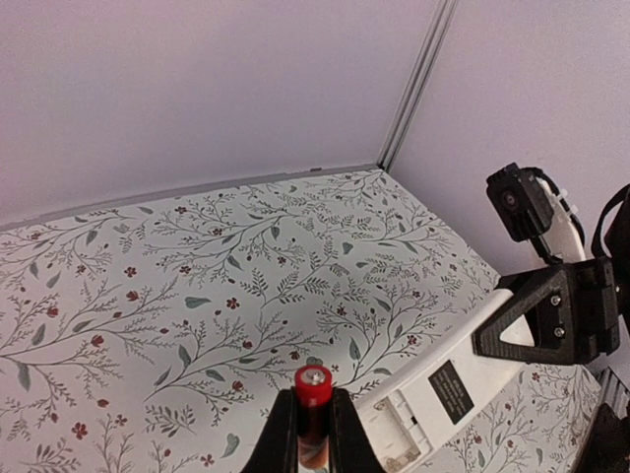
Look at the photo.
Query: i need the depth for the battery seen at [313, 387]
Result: 3.2 inches.
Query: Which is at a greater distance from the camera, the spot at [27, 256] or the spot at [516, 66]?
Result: The spot at [516, 66].
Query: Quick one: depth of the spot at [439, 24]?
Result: 24.5 inches.
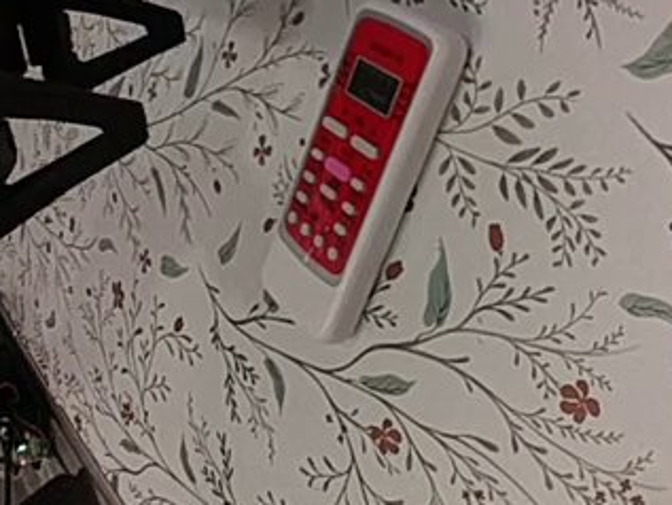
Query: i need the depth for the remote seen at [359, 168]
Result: 10.6 inches.
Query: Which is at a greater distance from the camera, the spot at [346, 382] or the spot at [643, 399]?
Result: The spot at [346, 382].
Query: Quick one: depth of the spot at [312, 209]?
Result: 11.3 inches.
